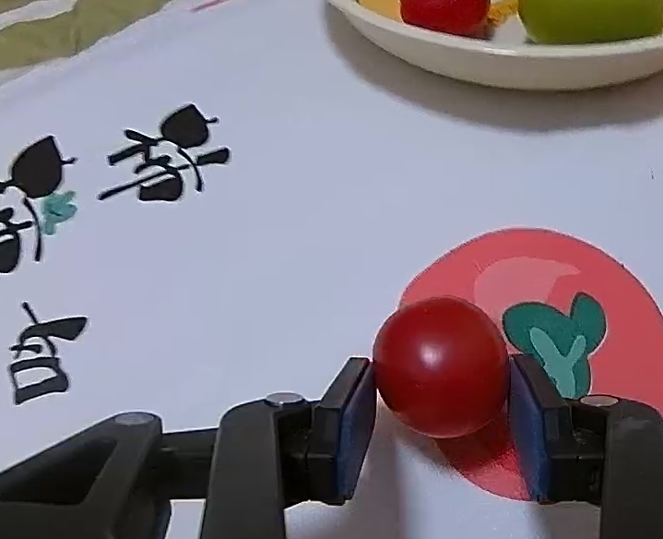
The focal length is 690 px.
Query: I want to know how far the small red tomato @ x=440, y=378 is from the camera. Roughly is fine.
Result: Approx. 6 in.
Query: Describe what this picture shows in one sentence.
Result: A black gripper holds a shiny red ball-like object, possibly a cherry tomato, above a white surface printed with black characters and a red fruit design, with part of a white plate of colourful items behind it.
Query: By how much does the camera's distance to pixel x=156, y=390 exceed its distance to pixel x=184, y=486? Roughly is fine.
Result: Approx. 4 in.
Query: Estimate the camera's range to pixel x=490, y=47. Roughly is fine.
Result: Approx. 8 in.
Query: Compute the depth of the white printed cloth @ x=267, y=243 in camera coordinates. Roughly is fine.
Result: Approx. 9 in.
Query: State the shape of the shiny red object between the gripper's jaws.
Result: It is round, like a ball.
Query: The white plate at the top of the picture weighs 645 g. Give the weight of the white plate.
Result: 645 g
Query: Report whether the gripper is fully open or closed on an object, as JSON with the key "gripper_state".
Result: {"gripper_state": "closed on an object"}
